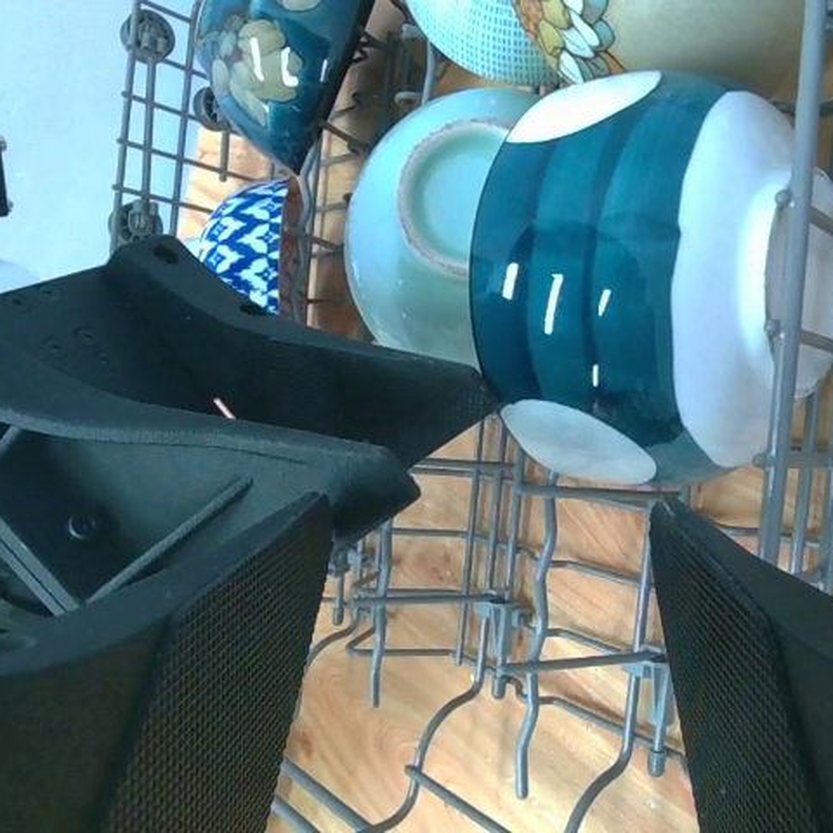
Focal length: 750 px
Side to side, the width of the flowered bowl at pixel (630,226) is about 3.0 inches.
